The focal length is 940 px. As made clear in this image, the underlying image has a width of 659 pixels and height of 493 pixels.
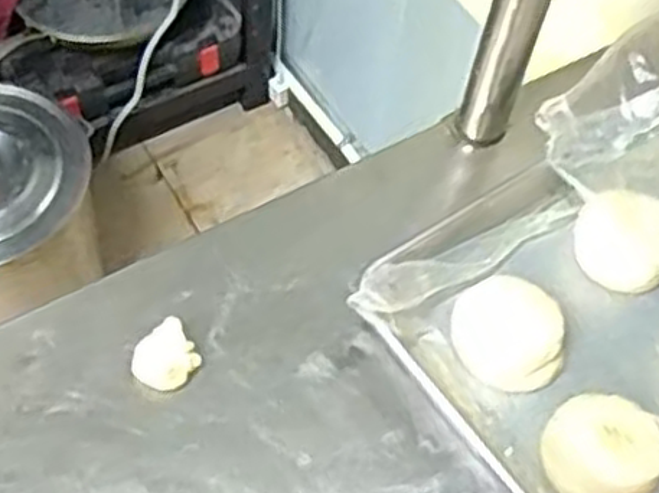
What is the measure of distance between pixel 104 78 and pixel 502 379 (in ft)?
3.887

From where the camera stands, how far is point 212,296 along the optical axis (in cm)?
65.7

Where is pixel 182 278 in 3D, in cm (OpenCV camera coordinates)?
(-10.5, 2.3, 65.8)

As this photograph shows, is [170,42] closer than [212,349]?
No

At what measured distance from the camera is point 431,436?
0.615 m

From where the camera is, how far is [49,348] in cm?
63.1

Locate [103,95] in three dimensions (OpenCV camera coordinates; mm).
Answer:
(-401, -267, 1630)

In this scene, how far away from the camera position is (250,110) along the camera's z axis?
6.142 ft

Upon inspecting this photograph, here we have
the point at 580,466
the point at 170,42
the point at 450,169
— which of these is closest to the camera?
the point at 580,466

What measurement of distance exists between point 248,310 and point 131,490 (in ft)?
0.484

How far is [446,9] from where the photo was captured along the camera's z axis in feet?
5.309

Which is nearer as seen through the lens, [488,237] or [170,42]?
[488,237]

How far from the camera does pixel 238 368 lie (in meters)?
0.632

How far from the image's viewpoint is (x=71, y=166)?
131.0 cm

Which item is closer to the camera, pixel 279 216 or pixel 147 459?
pixel 147 459

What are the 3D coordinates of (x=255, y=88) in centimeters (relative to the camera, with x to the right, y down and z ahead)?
(-14.5, -30.9, 182.3)

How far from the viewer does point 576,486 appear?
58.1 cm

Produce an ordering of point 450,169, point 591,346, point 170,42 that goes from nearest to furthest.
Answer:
point 591,346, point 450,169, point 170,42

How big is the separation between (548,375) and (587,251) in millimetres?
108

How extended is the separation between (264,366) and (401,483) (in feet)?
0.387

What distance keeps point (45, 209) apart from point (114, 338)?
67.3 cm

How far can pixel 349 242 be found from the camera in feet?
2.247

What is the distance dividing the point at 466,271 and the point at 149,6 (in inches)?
42.44
